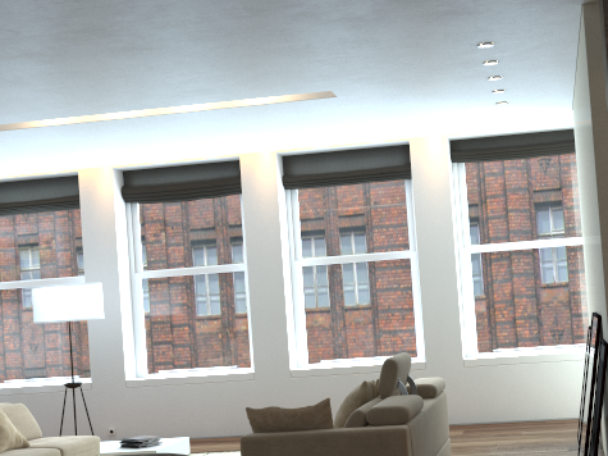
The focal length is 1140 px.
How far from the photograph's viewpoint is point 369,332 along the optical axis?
12.2 meters

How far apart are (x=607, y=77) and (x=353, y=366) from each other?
24.8 ft

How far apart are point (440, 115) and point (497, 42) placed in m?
2.88

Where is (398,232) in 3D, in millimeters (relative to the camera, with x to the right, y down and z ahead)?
(1027, 49, 12246)

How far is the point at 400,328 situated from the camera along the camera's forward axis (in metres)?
12.2

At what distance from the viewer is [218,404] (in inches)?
480

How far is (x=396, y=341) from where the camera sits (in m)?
12.1

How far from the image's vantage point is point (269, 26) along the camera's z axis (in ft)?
22.2

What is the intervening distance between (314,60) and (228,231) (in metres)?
5.10

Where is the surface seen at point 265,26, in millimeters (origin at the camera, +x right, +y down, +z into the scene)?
(-223, -1188, 6768)

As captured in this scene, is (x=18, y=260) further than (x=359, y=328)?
Yes

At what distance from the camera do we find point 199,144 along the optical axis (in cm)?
1123

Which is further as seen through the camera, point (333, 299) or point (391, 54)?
point (333, 299)

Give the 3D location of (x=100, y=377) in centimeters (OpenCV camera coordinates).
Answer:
(-222, 163, 1251)

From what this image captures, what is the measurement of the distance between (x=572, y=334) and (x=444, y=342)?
1.36 meters

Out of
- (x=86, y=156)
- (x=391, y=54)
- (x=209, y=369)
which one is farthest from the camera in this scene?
(x=209, y=369)

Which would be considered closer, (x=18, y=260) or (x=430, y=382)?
(x=430, y=382)

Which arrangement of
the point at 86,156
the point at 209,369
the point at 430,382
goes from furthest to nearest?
the point at 209,369 > the point at 86,156 > the point at 430,382

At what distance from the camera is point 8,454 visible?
858cm

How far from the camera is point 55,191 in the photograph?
13033 millimetres

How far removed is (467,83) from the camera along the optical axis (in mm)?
8952

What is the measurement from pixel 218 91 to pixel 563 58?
258 centimetres

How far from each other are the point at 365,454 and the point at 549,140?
6157mm
